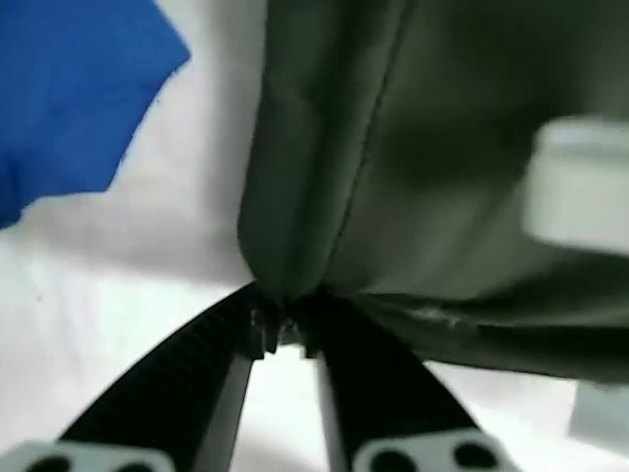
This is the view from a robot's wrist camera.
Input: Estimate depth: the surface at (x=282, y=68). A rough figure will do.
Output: Close to 9 centimeters.
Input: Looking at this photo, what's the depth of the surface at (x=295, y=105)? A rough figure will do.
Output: Its depth is about 9 centimeters.
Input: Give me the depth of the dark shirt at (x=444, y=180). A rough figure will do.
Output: Close to 11 centimeters.
